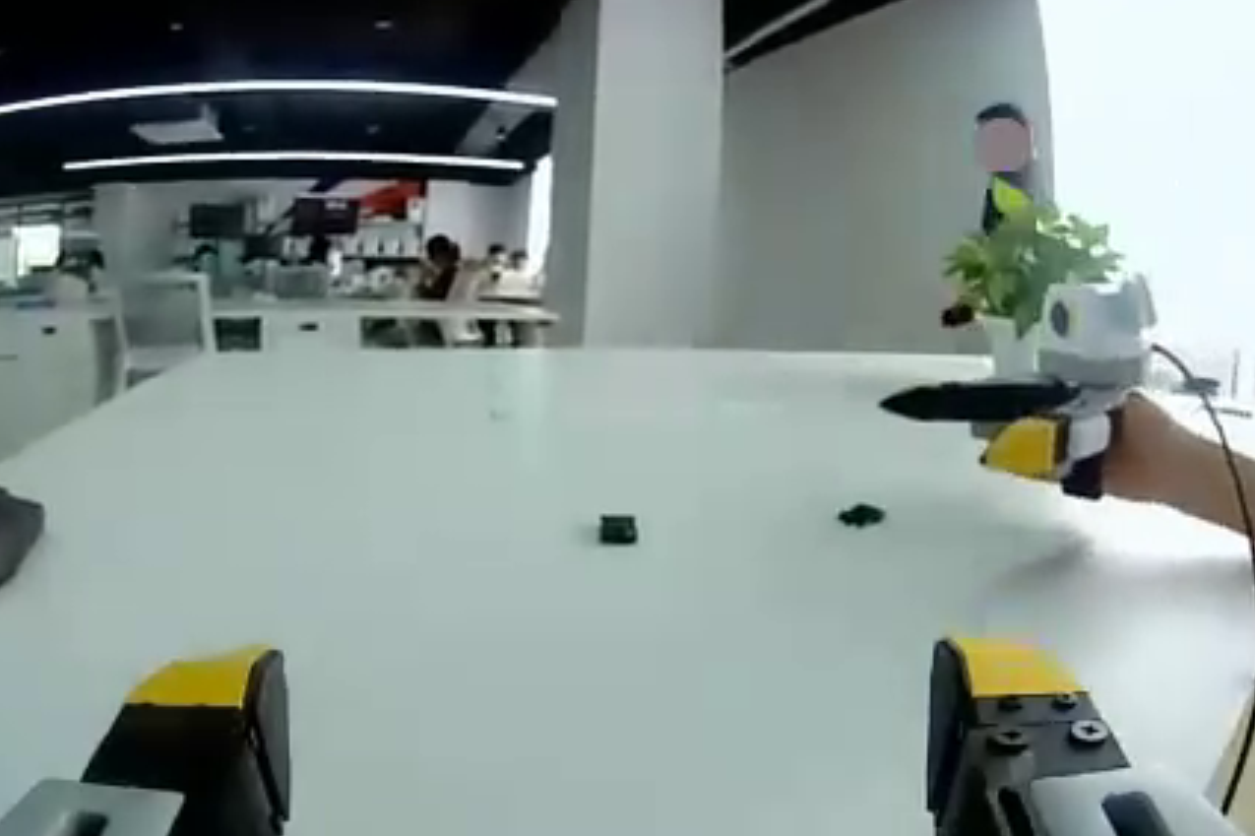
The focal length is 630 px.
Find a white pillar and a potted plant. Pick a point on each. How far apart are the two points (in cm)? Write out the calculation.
White pillar: pixel (630, 63), depth ≈ 283.3 cm
Potted plant: pixel (1005, 270), depth ≈ 90.0 cm
Gap across the image ≈ 141.2 cm
Depth gap = 283.3 - 90.0 = 193.3 cm
Total distance = √(gap across the image² + depth gap²) = √(141.2² + 193.3²) = 239.4 cm
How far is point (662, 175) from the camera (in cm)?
295.4
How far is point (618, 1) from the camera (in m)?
2.768
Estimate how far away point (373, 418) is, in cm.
52.7
